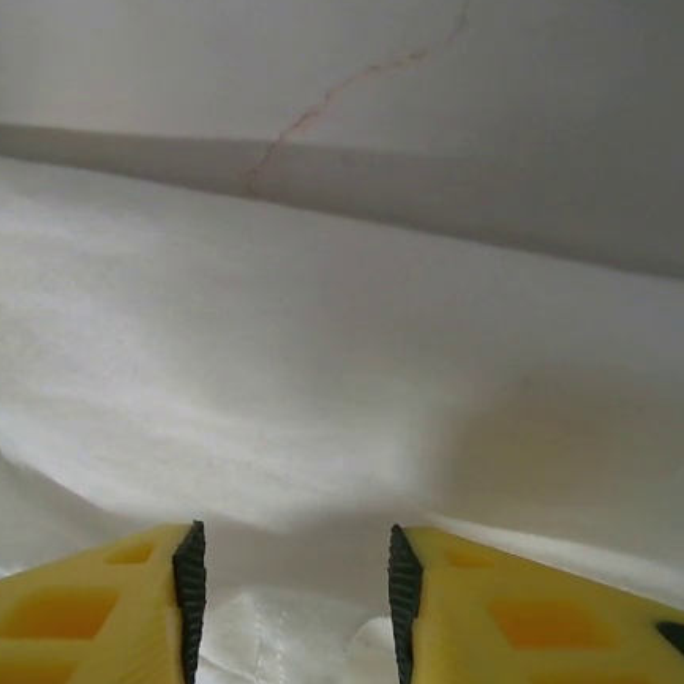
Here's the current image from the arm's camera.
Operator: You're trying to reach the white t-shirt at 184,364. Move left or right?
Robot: left
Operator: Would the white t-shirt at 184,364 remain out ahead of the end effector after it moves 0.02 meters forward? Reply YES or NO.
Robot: YES
